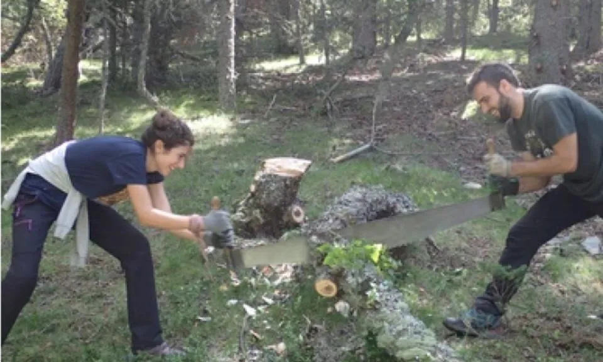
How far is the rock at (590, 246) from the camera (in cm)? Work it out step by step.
Opposite edges: (581, 244), (602, 244)
True size ≈ 21.3 cm
Size in the image = 602 - 581 = 21 px
Focal length ≈ 640 px
Depth = focal length × true size / size in the image = 640 × 21.3 / 21 = 649.1 cm
